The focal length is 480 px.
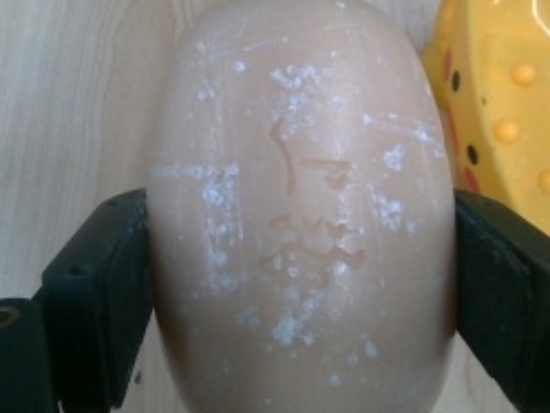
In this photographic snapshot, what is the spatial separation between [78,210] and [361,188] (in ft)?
0.412

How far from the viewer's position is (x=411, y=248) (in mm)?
79

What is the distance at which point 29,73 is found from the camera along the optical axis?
175 mm

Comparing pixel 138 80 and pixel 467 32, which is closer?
pixel 467 32

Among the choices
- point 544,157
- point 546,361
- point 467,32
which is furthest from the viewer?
point 544,157

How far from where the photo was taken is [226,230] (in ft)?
0.248

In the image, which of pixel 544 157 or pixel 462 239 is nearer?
pixel 462 239

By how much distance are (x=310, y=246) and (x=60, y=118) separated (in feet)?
0.447

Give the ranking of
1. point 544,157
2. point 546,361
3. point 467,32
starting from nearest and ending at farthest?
point 546,361 < point 467,32 < point 544,157

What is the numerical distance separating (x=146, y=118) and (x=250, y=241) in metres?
0.116

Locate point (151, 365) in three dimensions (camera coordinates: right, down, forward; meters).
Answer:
(-0.042, 0.054, 0.163)

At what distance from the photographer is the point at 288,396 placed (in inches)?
2.96

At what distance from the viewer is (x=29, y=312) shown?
0.213 ft

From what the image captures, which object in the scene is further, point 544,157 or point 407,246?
point 544,157

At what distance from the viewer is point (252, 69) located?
7.8 cm

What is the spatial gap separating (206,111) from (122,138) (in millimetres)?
106

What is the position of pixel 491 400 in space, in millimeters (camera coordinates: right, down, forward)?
(75, 67, 169)

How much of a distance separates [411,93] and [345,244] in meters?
0.029

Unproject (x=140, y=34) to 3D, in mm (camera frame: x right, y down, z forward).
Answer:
(-52, -66, 181)

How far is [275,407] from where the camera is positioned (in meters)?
0.076

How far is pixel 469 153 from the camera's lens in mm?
134

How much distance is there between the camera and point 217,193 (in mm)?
76
